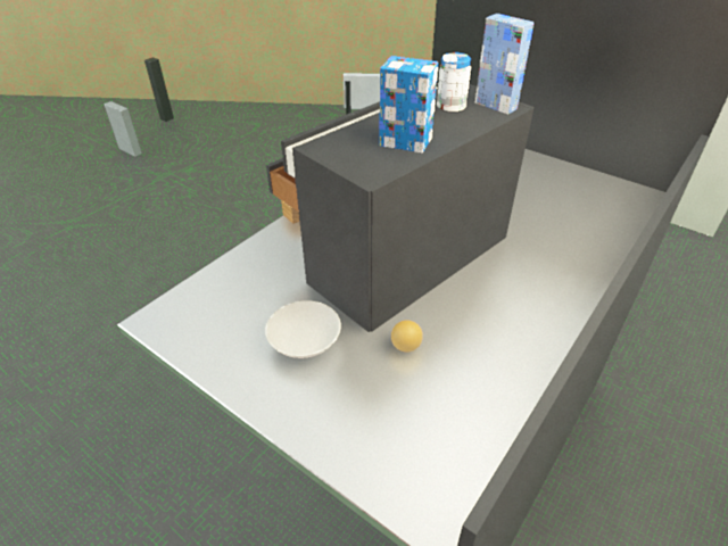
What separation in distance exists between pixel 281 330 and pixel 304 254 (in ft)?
0.614

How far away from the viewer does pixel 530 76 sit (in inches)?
65.06

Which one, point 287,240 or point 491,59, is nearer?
point 491,59

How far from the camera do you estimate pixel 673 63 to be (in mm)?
1397

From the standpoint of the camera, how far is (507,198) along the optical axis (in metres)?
1.313

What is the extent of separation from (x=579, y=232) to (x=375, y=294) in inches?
26.47

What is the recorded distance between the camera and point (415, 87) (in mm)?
952

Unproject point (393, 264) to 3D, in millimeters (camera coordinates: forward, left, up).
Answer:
(1092, -59, 17)

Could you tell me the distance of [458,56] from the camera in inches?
44.14

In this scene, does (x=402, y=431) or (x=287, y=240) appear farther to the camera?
(x=287, y=240)

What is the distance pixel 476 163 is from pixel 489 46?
24.5 cm

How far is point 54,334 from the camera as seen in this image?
240.8 centimetres

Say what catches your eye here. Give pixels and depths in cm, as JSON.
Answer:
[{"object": "bowl", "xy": [303, 329], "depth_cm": 117.0}, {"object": "box", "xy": [406, 102], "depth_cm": 97.7}, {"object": "ball", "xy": [406, 336], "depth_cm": 108.0}]

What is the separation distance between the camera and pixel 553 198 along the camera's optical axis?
1.565m

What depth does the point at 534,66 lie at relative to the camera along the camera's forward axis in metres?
1.629

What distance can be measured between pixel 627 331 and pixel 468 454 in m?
1.774

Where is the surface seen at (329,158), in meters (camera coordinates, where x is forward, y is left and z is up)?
(1.017, 0.067, 0.219)

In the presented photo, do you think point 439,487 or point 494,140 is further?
point 494,140
